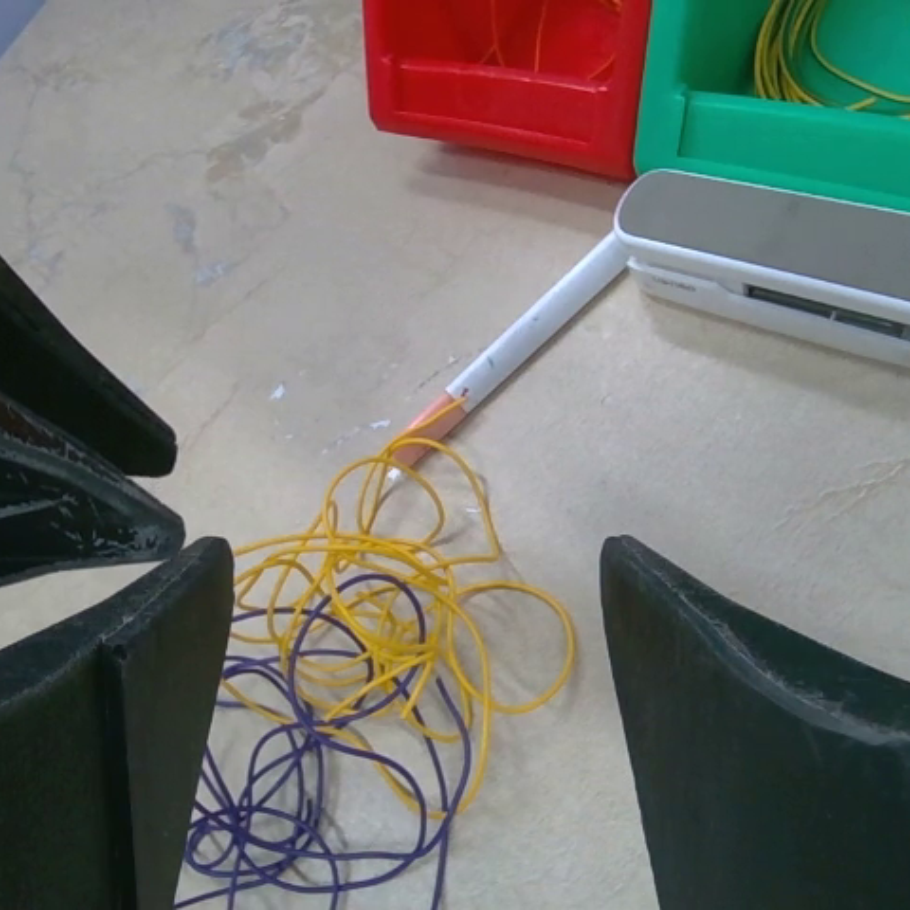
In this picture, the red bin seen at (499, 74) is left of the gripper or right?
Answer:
right
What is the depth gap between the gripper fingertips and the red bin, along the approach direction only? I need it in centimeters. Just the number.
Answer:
21
